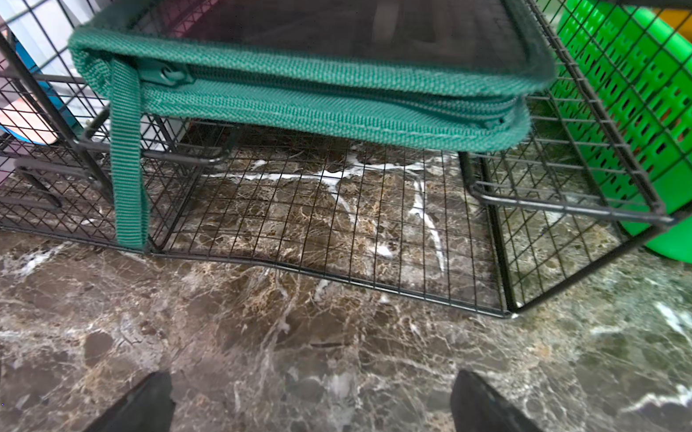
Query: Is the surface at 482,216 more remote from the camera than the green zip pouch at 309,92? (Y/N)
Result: Y
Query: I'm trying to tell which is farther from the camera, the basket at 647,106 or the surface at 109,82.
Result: That's the basket at 647,106.
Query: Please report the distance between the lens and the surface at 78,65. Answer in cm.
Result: Somewhere near 10.3 centimetres.
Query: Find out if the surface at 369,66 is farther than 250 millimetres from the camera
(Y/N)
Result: N
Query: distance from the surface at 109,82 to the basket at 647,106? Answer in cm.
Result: It's about 27.6 centimetres.
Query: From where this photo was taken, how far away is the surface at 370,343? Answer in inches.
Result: It's roughly 6.6 inches from the lens.
